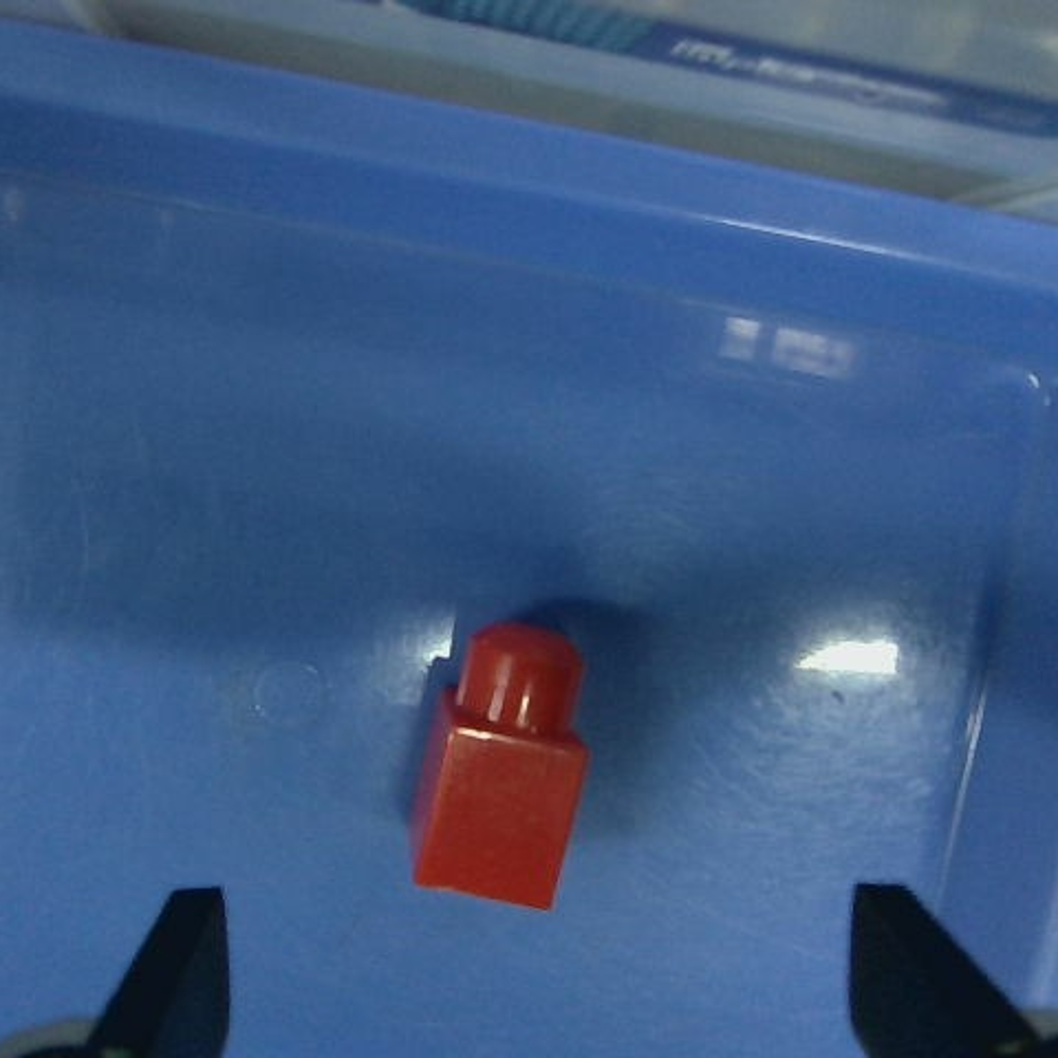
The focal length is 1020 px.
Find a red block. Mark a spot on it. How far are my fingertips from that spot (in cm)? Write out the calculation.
Where the fingertips would meet: pixel (542, 899), depth: about 16.0 cm
Red block: pixel (505, 761), depth: about 21.5 cm
Forward = object depth - fingertip depth = 21.5 - 16.0 = 5.5 cm
Right of the fingertips: about -0.4 cm
Down from the fingertips: about -0.9 cm
Straight-line distance = sqrt(forward^2 + right^2 + down^2) = sqrt(5.5^2 + (-0.4)^2 + (-0.9)^2) = 5.6 cm
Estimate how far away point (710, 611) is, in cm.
24.3
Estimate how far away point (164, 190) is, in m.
0.218
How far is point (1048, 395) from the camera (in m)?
0.243
